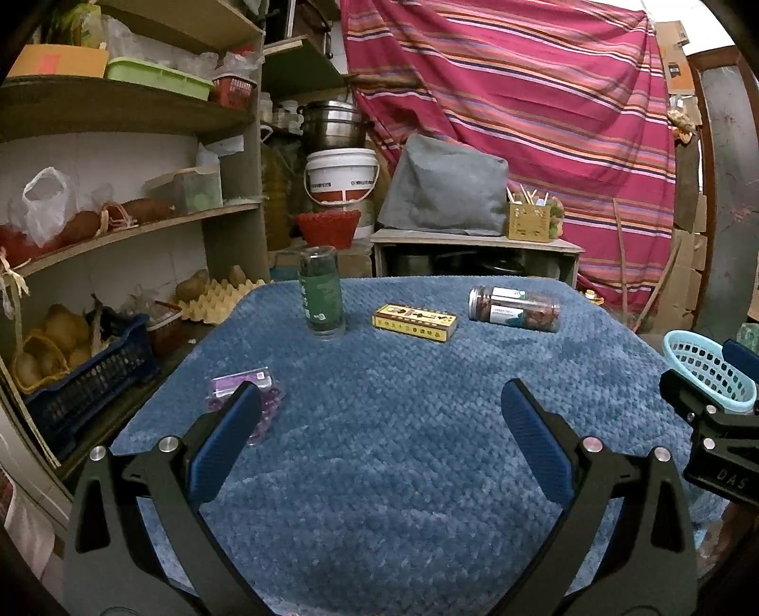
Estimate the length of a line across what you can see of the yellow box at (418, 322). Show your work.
Physical span ≈ 12.7 cm
Endpoints: (373, 313), (454, 330)
Apparent span = sqrt((454 - 373)^2 + (330 - 313)^2) = 83 px
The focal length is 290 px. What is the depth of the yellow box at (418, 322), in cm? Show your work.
Distance = focal length * physical span / apparent span = 290 * 12.7 / 83 = 44.4 cm
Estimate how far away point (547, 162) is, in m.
1.10
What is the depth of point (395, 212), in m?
1.14
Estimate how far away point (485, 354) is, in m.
0.37
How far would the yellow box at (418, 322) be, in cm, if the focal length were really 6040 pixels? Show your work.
Distance = focal length * physical span / apparent span = 6040 * 12.7 / 83 = 924.2 cm
